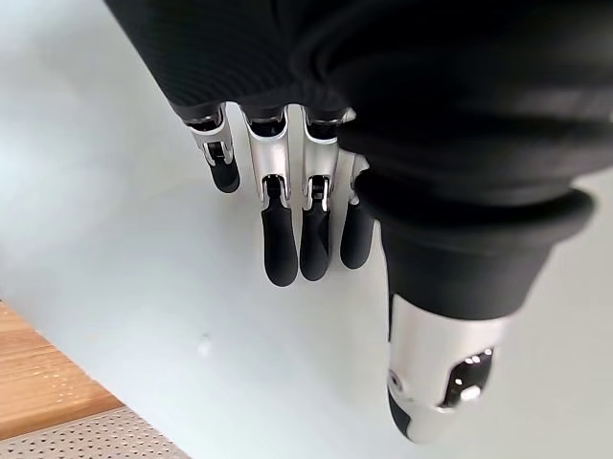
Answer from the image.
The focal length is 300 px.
Q1. Give me the depth of pixel [445, 435]. Tell me briefly.
A1. Measured from the camera, pixel [445, 435] is 12.1 cm away.

Q2. What's the distance from my viewpoint to pixel [403, 335]? Tell me briefly.
A2. The distance from the camera to pixel [403, 335] is 7.2 cm.

Q3. Please report the distance between the lens and pixel [592, 229]. Tell me briefly.
A3. In camera coordinates, pixel [592, 229] has a depth of 13.4 cm.

Q4. what depth is pixel [279, 289] at
Tell me briefly.
A4. From where the picture was taken, pixel [279, 289] is about 15.2 cm away.

Q5. Pick the nearer of pixel [374, 321] and pixel [401, 258]. Tell me briefly.
A5. Comparing pixel [374, 321] and pixel [401, 258], the smaller distance from the camera belongs to pixel [401, 258].

